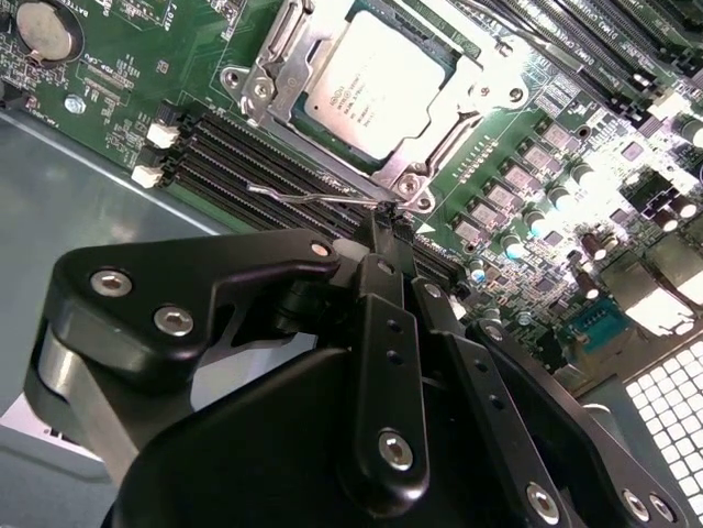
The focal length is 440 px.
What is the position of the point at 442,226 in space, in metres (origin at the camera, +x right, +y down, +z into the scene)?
(0.042, -0.016, 0.198)

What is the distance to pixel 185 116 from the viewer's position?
16.6cm

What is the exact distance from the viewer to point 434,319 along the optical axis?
11.1cm

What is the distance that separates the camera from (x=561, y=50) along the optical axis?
0.153m

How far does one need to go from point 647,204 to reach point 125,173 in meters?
0.222

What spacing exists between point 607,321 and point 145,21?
238 millimetres

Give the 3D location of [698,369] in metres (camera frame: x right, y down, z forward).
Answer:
(0.138, 0.043, 0.171)

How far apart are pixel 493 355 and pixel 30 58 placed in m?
0.202

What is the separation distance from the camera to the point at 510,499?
64 mm

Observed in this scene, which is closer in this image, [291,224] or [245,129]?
[245,129]

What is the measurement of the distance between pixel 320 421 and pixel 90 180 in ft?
0.540

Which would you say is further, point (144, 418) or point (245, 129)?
point (245, 129)

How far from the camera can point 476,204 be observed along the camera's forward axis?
185mm

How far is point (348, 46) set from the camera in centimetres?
15.3

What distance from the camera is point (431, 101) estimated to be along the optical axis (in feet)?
0.530

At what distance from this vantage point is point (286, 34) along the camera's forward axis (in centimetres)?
15.3

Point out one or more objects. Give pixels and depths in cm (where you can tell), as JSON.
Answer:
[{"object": "cpu cover", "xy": [276, 61], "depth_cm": 16.0}, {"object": "thin wire locking lever", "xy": [313, 197]}]
